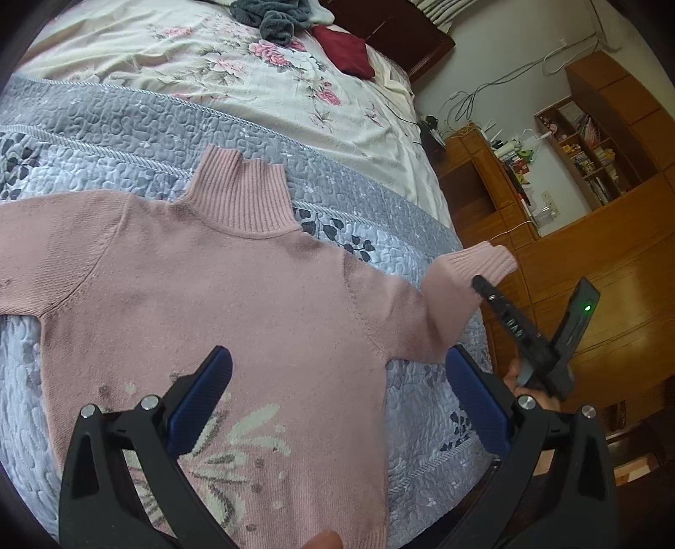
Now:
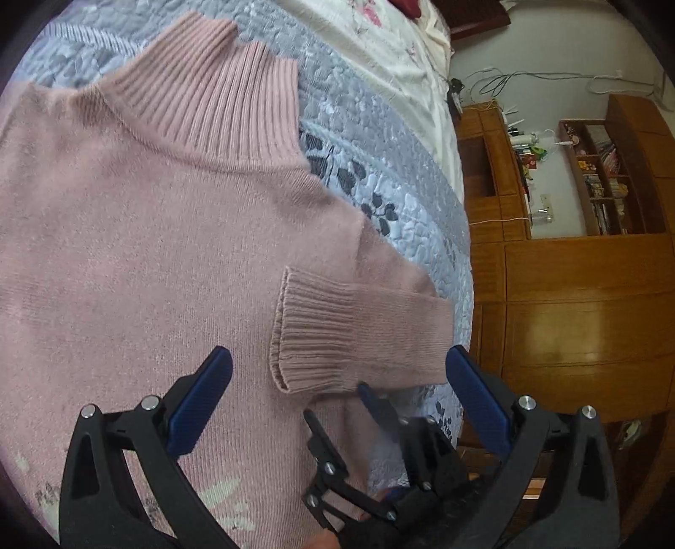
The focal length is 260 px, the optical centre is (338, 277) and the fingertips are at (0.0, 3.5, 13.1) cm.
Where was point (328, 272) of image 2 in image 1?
[327, 285]
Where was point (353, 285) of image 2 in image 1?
[346, 293]
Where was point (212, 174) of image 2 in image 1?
[251, 240]
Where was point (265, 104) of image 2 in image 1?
[270, 198]
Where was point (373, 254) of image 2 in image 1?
[359, 273]
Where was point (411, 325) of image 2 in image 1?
[405, 323]
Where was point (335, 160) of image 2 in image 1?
[320, 221]
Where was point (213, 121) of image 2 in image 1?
[245, 213]
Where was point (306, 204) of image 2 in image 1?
[305, 249]
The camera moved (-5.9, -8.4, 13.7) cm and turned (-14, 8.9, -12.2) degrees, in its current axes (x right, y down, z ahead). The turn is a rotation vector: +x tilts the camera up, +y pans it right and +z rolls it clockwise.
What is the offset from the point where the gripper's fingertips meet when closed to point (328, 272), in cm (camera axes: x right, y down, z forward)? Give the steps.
Match in image 1: (327, 285)
Lens distortion: small
With the camera's turn undone = (327, 285) rotated by (14, -8.9, 12.2) degrees = (291, 213)
Disparity in y = 213 − 272 = -59 px
Pixels from centre = 213 − 277 = -64 px
Depth = (focal length × move down − pixels from centre × move ahead) ÷ disparity = (260 × (-8.4) − (-64) × 13.7) ÷ (-59) = (-2184 − (-876.8)) ÷ (-59) = -1307.2 ÷ (-59) = 22.2 cm
Right of the camera = (x − centre x) × depth ÷ focal length = (328 − 338) × 22.2 ÷ 260 = -0.9 cm
Down from the camera = (y − centre y) × depth ÷ focal length = (272 − 277) × 22.2 ÷ 260 = -0.4 cm
Offset = (right, down, depth) − fingertips = (-0.9, -0.4, 22.2) − (0.0, 3.5, 13.1) = (-0.9, -3.9, 9.1) cm
Is that point where the fingertips would close? no
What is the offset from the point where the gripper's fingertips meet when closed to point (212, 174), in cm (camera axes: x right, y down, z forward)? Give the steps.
Match in image 1: (251, 240)
Lens distortion: too large to triangulate
Estimated depth ≈ 15.3 cm
Right of the camera ≈ -8.6 cm
Down from the camera ≈ -7.1 cm
Offset = (right, down, depth) − fingertips = (-8.6, -7.1, 15.3) − (0.0, 3.5, 13.1) = (-8.6, -10.6, 2.2) cm
Is that point where the fingertips would close? no
